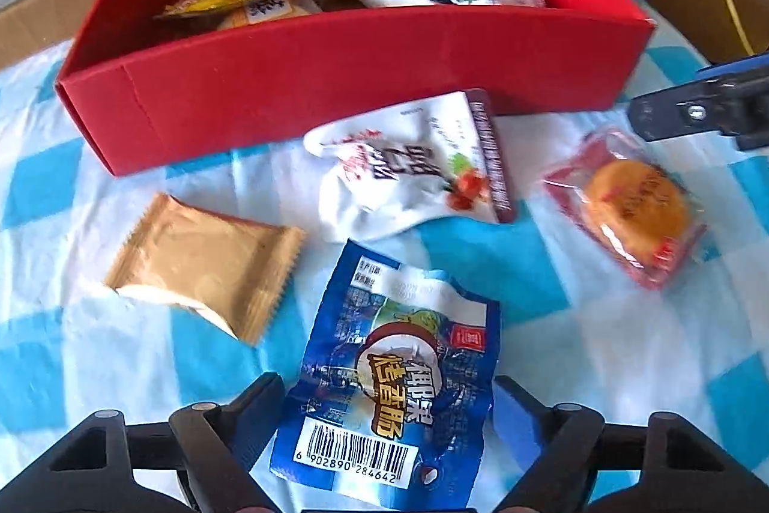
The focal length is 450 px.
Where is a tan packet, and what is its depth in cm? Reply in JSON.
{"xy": [218, 266], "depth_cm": 16.6}
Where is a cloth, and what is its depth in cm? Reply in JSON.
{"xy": [749, 345], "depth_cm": 17.4}
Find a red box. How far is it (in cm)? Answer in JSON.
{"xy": [149, 101], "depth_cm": 15.9}
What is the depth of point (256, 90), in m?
0.172
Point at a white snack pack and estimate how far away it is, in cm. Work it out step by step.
Position in the image: (412, 163)
Opposite edges: (320, 190), (499, 153)
Size in pixels = √((499 − 320)² + (190 − 153)²) = 183 px
Physical size ≈ 8.1 cm
Depth = focal length × physical size / size in pixels = 450 × 8.1 / 183 = 19.9 cm
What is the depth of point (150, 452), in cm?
8.4
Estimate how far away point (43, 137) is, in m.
0.205
